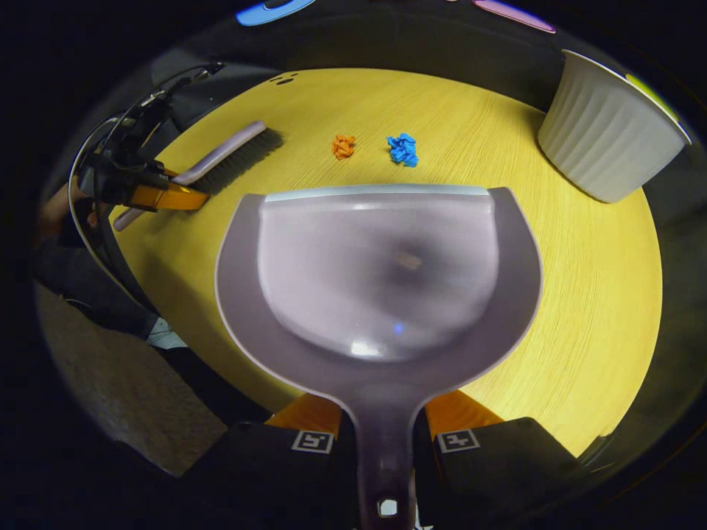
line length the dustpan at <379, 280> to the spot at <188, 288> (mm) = 242
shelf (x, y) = shelf not found
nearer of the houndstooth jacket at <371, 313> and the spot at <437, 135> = not in view
